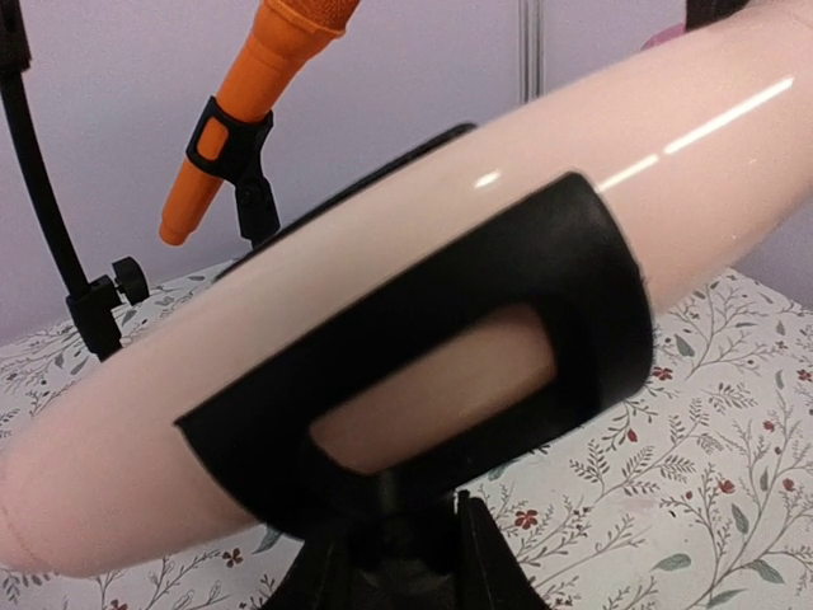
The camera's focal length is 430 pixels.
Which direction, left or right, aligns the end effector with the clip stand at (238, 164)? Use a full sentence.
Compared with the jaws, the clip stand at (238, 164) is off to the left.

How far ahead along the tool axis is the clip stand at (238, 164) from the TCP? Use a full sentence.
Projected onto the approach axis, the distance from the fingertips to the clip stand at (238, 164) comes to 7.5 inches.

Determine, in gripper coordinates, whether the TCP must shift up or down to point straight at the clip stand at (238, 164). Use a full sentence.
To aim directly at the clip stand at (238, 164), the end effector must shift, in its own frame, up.

